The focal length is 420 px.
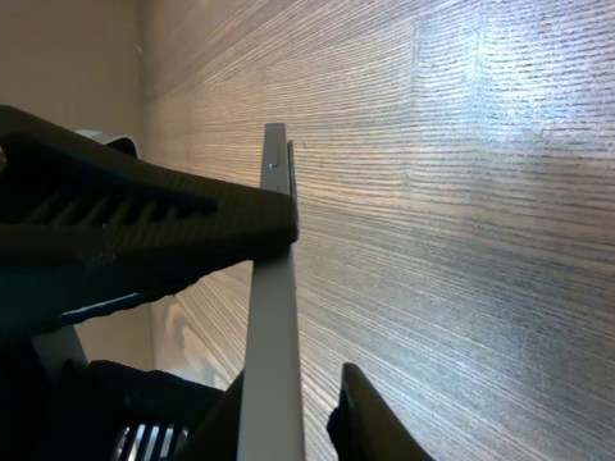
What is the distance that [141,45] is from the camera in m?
0.67

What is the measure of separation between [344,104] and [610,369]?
7.30 inches

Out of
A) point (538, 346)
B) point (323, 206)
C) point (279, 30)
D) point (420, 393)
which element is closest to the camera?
point (538, 346)

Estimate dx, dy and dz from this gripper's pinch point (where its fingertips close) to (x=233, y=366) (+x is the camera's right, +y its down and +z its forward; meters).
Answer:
(-0.078, 0.111, 0.349)

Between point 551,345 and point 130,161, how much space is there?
16.2 centimetres

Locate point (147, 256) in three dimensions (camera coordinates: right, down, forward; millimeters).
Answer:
(-25, 4, 64)

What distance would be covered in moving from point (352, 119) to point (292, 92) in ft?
0.24

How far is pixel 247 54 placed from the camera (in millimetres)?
355

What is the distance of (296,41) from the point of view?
0.29 metres

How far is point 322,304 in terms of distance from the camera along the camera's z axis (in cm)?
29.1

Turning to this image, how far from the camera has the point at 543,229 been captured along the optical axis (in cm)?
16.0

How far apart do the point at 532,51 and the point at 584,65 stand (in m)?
0.02

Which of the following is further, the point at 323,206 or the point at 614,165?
the point at 323,206

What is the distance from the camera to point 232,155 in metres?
0.40

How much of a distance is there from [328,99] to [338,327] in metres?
0.15

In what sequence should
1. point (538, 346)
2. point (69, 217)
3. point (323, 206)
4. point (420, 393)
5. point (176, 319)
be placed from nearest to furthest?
point (69, 217)
point (538, 346)
point (420, 393)
point (323, 206)
point (176, 319)

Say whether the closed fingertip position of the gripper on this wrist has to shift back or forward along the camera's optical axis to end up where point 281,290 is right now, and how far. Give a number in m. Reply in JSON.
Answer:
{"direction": "back", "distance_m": 0.017}

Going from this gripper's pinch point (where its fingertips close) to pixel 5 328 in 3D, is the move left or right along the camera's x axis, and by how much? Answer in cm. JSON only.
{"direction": "left", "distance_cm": 4.4}

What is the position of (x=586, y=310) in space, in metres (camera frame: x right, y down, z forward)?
(0.100, 0.029, 0.149)

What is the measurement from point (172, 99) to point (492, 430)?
51.9 centimetres

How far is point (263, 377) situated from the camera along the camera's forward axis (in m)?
0.07

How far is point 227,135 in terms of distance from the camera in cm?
40.5

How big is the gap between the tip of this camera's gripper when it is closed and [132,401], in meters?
0.07

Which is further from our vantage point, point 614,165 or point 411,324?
point 411,324

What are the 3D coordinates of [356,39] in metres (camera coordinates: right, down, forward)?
(0.028, -0.111, 0.239)

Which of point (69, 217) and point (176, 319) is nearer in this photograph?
point (69, 217)

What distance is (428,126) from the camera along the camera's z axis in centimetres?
20.1
